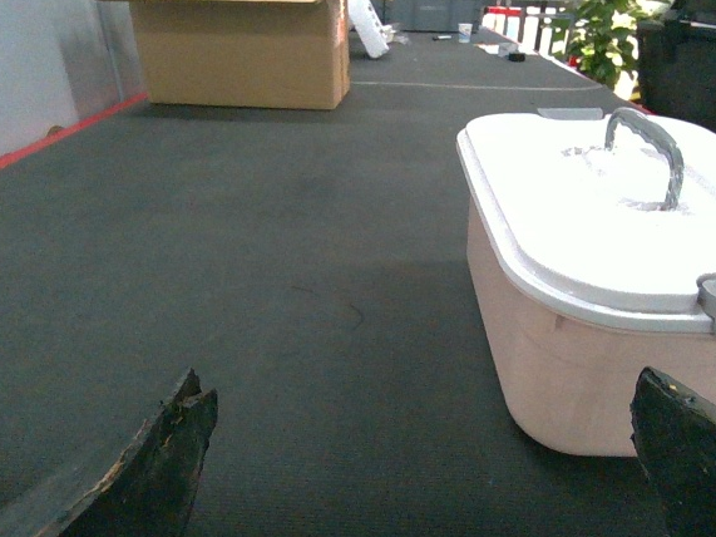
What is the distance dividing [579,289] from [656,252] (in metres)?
0.059

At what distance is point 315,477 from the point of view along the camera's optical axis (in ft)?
1.122

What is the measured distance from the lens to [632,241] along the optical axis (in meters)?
0.281

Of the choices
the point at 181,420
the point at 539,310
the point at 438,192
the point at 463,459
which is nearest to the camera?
the point at 181,420

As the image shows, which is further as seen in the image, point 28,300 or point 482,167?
point 28,300

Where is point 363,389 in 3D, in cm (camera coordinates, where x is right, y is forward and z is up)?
(0.4, 40.4, -9.7)

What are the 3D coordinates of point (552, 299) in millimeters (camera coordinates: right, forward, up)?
(99, 253, -16)

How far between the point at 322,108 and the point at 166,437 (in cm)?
118.1

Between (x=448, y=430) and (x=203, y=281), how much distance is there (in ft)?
1.025

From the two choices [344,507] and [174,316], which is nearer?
[344,507]

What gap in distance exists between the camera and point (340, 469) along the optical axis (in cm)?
34.6

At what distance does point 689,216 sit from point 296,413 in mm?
303

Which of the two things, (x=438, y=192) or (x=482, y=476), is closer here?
(x=482, y=476)

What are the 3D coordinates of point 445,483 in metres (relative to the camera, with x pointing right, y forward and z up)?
(0.059, 0.336, -0.145)

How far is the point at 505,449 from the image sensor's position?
35.2 cm

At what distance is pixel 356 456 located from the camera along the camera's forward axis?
35.4cm

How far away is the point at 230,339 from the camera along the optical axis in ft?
1.513

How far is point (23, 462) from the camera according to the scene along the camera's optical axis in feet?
1.170

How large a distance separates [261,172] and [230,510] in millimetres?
611

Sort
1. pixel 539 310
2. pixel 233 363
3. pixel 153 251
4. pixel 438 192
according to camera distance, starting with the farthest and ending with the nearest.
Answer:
pixel 438 192 > pixel 153 251 > pixel 233 363 > pixel 539 310

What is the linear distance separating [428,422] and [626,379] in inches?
5.84

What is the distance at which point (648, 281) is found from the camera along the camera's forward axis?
24.5 centimetres

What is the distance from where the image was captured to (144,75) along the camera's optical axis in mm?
1183
